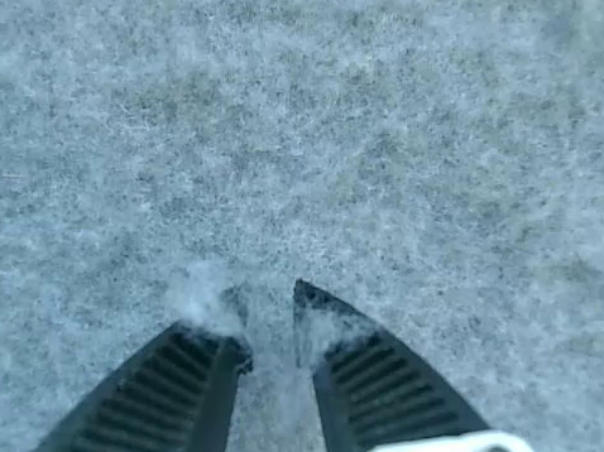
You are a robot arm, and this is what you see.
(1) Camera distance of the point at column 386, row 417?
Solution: 91 millimeters
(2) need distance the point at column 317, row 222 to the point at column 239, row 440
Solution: 53 millimeters
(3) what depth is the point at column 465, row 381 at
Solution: 131 millimeters
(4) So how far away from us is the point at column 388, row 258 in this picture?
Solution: 133 millimeters
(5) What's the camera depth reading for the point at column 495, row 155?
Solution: 132 millimeters
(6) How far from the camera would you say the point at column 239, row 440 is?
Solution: 132 millimeters
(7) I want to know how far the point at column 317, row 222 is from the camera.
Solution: 134 millimeters
